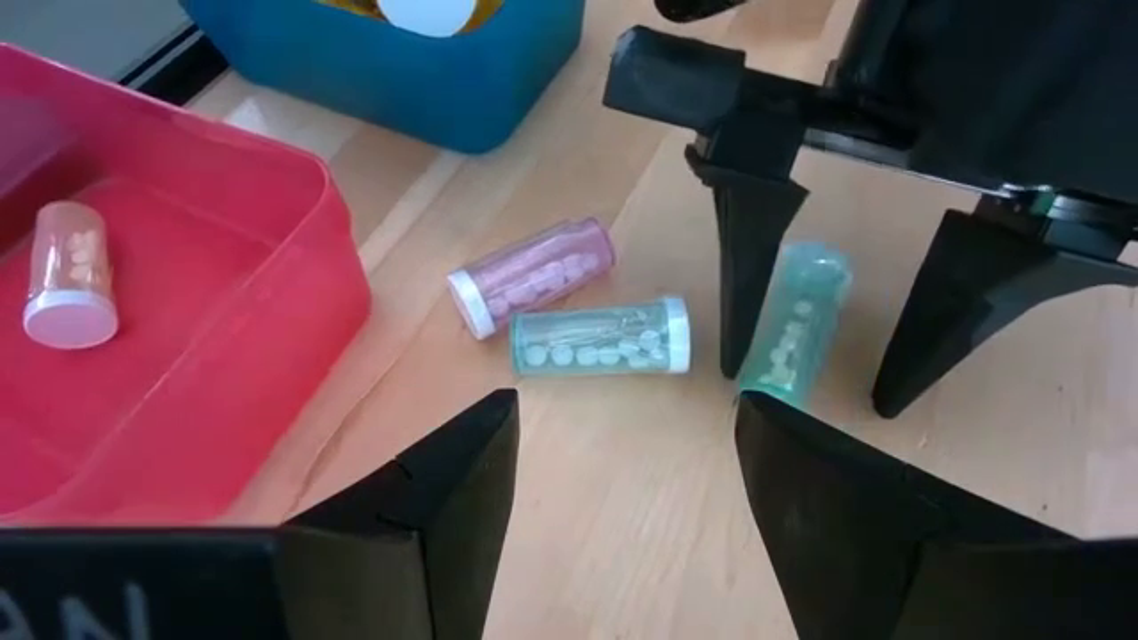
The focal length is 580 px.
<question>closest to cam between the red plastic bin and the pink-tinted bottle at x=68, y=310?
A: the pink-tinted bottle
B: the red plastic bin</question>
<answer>B: the red plastic bin</answer>
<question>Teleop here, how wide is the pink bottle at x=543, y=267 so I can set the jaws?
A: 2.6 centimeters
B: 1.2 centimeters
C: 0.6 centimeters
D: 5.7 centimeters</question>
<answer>A: 2.6 centimeters</answer>
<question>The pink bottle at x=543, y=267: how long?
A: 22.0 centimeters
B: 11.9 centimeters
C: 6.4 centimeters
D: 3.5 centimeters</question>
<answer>C: 6.4 centimeters</answer>
